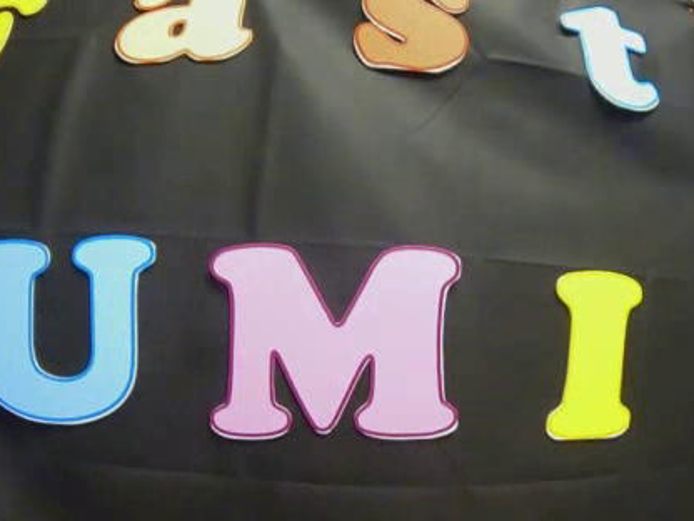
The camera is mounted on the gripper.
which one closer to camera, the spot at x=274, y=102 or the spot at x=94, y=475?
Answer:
the spot at x=94, y=475
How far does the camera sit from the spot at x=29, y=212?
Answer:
approx. 0.791 metres
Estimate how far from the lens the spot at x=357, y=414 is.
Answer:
approx. 0.763 metres
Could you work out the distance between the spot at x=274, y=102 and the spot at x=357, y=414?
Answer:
approx. 0.574 metres
